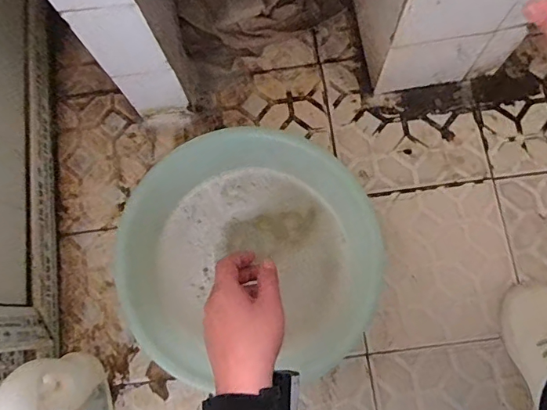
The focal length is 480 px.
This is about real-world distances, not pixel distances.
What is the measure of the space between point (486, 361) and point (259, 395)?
1.589ft

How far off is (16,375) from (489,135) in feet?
2.61

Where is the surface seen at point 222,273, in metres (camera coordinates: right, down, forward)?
(-0.051, 0.069, 0.485)

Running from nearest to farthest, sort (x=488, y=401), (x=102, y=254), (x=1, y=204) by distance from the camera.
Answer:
(x=1, y=204), (x=488, y=401), (x=102, y=254)

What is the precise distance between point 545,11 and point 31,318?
0.70 meters

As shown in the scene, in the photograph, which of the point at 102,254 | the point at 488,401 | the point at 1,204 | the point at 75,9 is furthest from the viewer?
the point at 102,254

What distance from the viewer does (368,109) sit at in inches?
33.09

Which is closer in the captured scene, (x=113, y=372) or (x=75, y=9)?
(x=75, y=9)

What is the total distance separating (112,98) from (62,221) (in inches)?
9.32

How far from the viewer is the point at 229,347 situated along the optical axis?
16.82 inches

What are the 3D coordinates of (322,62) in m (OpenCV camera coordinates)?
(0.089, -0.260, 0.873)

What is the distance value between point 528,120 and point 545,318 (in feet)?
1.12

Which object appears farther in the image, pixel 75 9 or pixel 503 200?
pixel 503 200

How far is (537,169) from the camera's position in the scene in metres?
0.81

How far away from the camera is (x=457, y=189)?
804 millimetres

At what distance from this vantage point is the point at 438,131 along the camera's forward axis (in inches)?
32.70

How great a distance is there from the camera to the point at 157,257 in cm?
72.1

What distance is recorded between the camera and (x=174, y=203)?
75.8 centimetres

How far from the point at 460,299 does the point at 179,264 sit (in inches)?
17.69

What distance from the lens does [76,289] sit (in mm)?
791

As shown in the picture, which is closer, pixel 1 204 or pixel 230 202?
pixel 1 204

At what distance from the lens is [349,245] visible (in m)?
0.75

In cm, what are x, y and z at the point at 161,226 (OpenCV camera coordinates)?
(-17.4, 3.3, 73.8)
